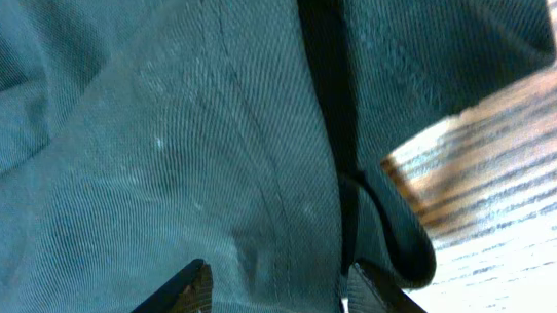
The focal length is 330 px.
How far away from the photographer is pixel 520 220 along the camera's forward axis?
9.5 cm

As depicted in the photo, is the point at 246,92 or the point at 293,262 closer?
the point at 246,92

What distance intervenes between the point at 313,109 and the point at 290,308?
0.247 ft

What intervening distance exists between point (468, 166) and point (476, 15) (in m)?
0.042

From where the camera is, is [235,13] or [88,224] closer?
[235,13]

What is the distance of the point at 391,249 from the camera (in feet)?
0.338

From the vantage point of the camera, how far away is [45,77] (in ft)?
0.434

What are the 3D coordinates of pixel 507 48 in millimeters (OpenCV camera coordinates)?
(56, -26, 80)

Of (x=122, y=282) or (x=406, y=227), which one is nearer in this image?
(x=406, y=227)

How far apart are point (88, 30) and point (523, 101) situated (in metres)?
0.143

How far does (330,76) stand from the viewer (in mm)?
95

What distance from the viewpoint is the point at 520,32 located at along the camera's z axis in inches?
3.12

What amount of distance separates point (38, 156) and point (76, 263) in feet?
0.160

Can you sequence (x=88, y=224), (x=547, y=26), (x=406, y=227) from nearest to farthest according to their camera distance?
(x=547, y=26), (x=406, y=227), (x=88, y=224)

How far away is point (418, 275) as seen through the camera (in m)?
0.103

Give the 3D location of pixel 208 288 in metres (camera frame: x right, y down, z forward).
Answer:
(-0.020, 0.038, 0.095)

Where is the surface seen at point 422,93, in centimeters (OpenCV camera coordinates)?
(3.9, -1.7, 9.0)

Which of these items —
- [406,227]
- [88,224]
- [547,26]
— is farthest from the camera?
[88,224]

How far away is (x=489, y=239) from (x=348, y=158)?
0.049m

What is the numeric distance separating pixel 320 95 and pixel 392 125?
0.074 ft

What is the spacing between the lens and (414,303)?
0.066 m

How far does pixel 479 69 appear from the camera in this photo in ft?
0.276

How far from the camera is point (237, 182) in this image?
109mm
